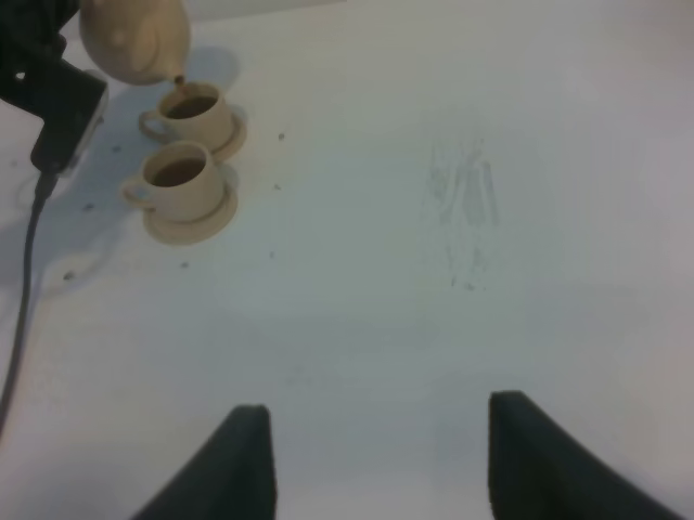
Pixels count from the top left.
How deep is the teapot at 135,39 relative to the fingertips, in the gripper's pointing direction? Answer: 41.4 cm
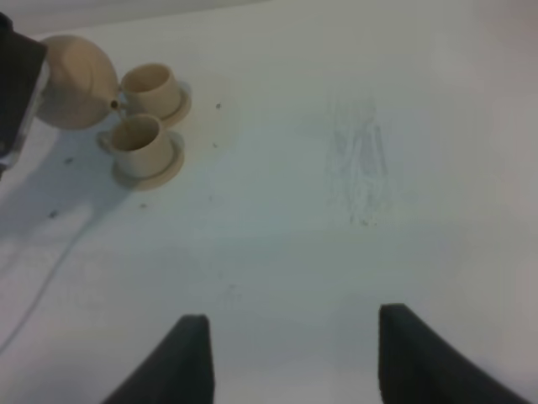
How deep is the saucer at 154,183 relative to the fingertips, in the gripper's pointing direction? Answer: 39.4 cm
